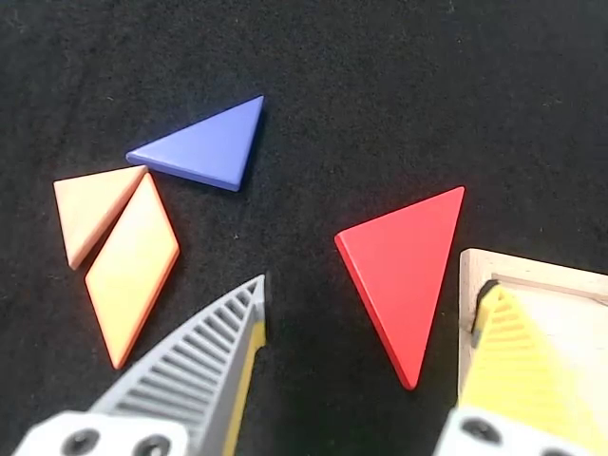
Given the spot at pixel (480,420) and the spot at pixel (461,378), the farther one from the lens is the spot at pixel (461,378).
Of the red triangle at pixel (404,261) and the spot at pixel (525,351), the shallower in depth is the spot at pixel (525,351).
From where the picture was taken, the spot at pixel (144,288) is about sixteen centimetres away.
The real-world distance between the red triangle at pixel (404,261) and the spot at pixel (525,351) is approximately seven centimetres.
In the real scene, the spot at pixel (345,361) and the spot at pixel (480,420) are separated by ten centimetres, point to point.
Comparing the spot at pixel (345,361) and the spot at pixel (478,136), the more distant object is the spot at pixel (478,136).
